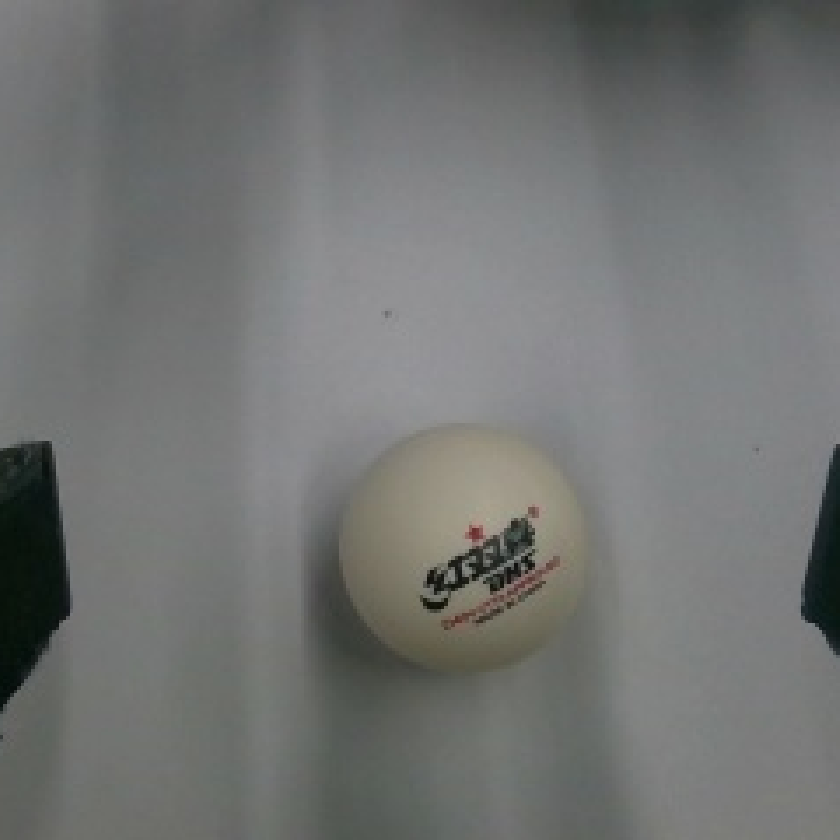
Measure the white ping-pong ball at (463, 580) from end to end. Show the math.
Actual span: about 3.6 cm
Opposite edges: (463, 425), (463, 670)
Apparent span = 670 - 425 = 245 px
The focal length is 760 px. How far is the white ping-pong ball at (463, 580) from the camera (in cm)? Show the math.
Depth = focal length * actual span / apparent span = 760 * 3.6 / 245 = 11.2 cm
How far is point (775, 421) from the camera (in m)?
0.15
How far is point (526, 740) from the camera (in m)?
0.14
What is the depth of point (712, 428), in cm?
14.9
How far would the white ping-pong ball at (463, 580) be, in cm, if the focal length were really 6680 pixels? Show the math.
Depth = focal length * actual span / apparent span = 6680 * 3.6 / 245 = 98.2 cm
